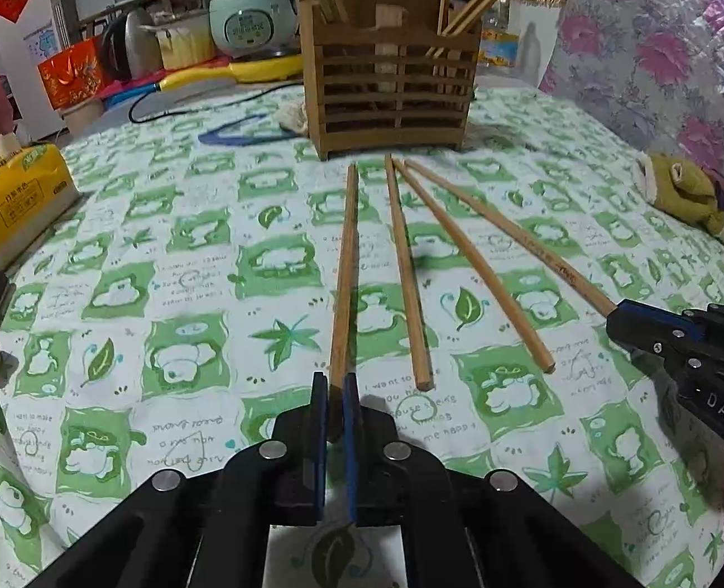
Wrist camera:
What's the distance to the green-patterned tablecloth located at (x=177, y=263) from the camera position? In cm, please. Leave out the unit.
17.9
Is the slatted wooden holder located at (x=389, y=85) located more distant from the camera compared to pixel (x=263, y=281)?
yes
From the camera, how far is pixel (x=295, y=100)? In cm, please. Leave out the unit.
38.6
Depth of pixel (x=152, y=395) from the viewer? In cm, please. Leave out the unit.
12.4
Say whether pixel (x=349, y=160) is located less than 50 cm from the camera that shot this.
yes
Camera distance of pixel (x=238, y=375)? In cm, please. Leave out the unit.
13.6
